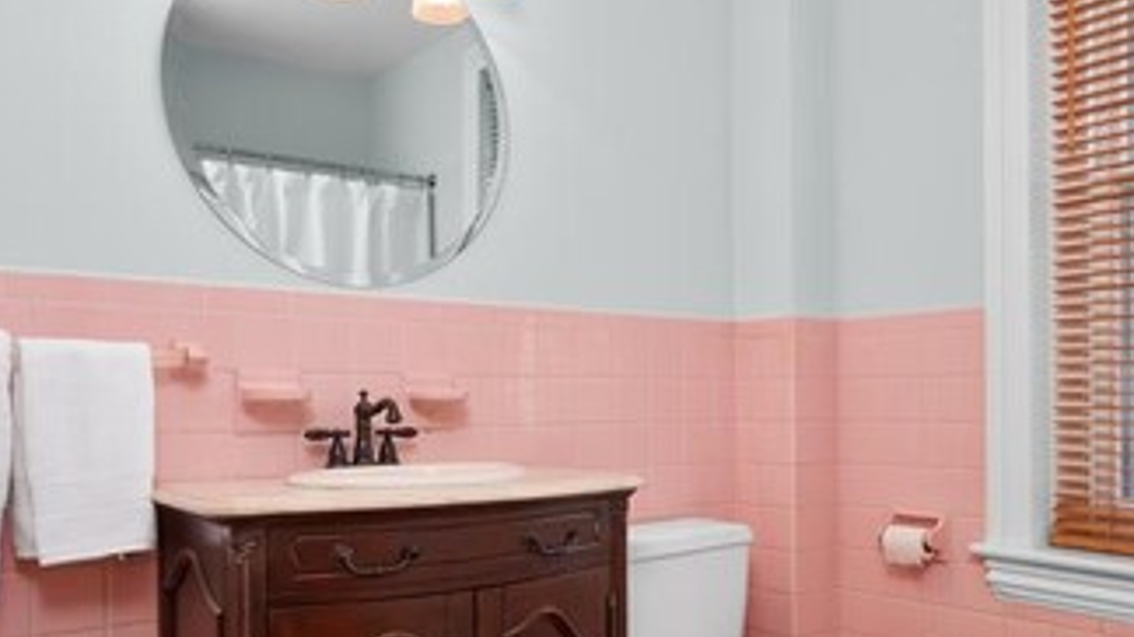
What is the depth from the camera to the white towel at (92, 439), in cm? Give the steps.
Opposite edges: (84, 339), (78, 563)
Actual size across the view ≈ 34.1 cm
Apparent size = √((84 - 78)² + (563 - 339)²) = 224 px
Focal length ≈ 1000 px
Depth = focal length × actual size / apparent size = 1000 × 34.1 / 224 = 152.2 cm
